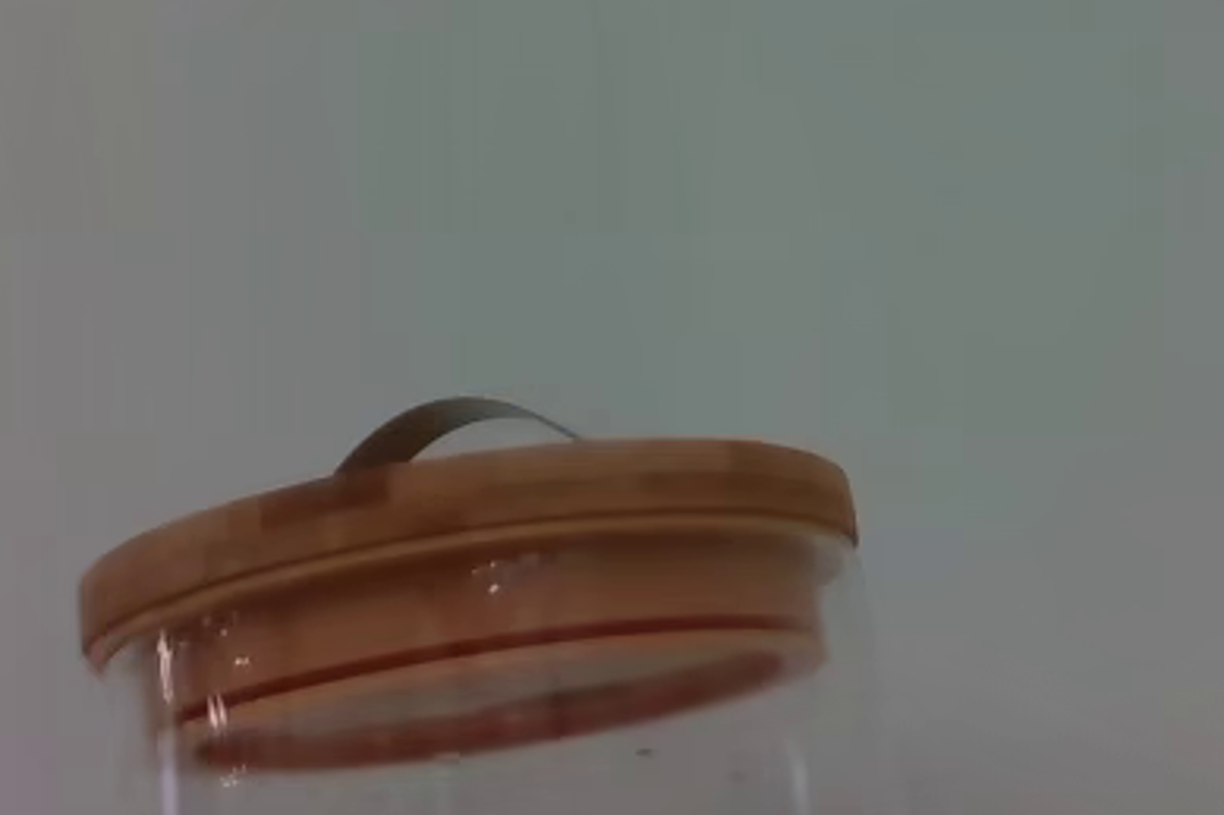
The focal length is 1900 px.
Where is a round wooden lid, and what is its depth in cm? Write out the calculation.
Pixel: (388, 511)
Endpoints: (94, 563), (787, 447)
Size in pixels = √((787 - 94)² + (563 - 447)²) = 703 px
Physical size ≈ 12.3 cm
Distance = focal length · physical size / size in pixels = 1900 · 12.3 / 703 = 33.2 cm
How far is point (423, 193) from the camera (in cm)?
52.1
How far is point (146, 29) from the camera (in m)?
0.556
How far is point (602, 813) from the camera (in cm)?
33.7
